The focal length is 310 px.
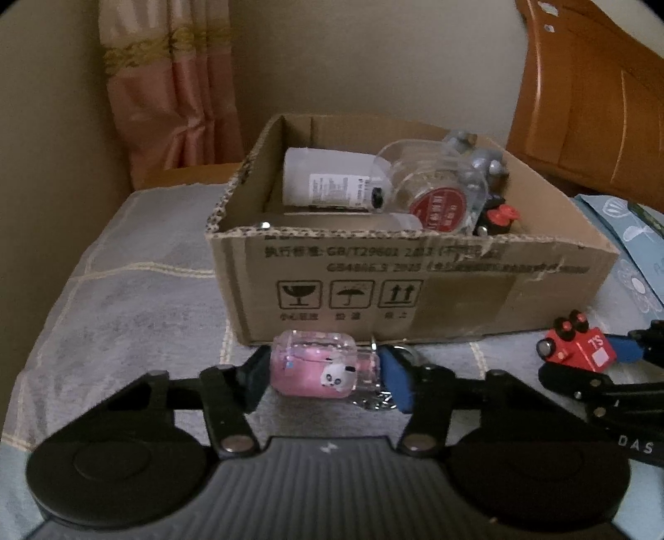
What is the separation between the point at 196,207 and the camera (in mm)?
276

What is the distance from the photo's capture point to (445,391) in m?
0.081

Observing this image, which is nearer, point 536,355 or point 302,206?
point 536,355

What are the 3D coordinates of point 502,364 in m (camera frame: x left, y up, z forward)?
(-0.111, -0.054, 0.168)

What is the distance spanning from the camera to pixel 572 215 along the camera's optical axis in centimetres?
18.4

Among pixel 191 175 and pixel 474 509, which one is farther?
pixel 191 175

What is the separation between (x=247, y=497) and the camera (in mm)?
44

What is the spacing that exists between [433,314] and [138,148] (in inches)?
22.99

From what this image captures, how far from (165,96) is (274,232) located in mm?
461

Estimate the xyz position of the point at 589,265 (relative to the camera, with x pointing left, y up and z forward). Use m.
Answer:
(-0.162, 0.008, 0.140)

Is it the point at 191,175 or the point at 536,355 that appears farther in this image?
the point at 191,175

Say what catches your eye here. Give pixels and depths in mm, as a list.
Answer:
- keychain [320, 372]: 131 mm
- pink curtain [166, 92]: 385 mm
- red label [436, 191]: 175 mm
- train [577, 347]: 143 mm
- white bottle [328, 183]: 220 mm
- cardboard box [415, 287]: 143 mm

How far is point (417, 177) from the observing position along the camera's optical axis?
17.8 centimetres

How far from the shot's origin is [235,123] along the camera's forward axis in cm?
56.5

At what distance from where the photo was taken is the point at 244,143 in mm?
759

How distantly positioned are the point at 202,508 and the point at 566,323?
212 mm

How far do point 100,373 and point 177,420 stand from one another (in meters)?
0.063

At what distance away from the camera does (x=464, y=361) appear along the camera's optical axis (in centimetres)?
17.0
